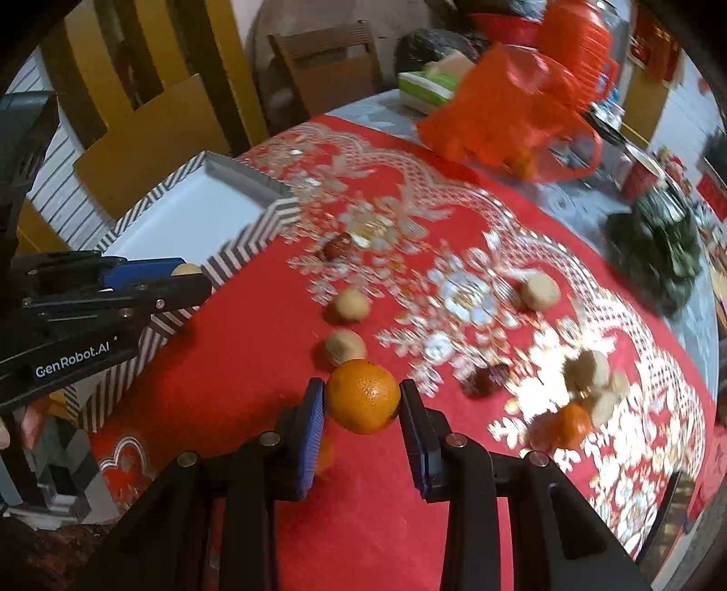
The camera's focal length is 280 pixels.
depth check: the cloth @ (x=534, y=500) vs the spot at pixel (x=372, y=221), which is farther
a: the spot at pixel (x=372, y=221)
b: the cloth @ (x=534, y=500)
a: the spot at pixel (x=372, y=221)
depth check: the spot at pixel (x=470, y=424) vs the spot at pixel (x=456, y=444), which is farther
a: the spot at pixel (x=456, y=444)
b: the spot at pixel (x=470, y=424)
b: the spot at pixel (x=470, y=424)
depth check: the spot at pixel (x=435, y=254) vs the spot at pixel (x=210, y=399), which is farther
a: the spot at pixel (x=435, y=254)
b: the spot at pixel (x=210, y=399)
a: the spot at pixel (x=435, y=254)
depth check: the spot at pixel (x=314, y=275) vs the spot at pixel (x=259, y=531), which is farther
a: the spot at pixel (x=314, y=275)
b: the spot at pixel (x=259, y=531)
a: the spot at pixel (x=314, y=275)
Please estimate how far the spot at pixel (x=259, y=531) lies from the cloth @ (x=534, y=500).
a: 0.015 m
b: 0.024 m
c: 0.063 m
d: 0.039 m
c: 0.063 m
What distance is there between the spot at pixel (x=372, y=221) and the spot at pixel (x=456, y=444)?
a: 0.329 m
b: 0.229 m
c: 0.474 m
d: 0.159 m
b: 0.229 m
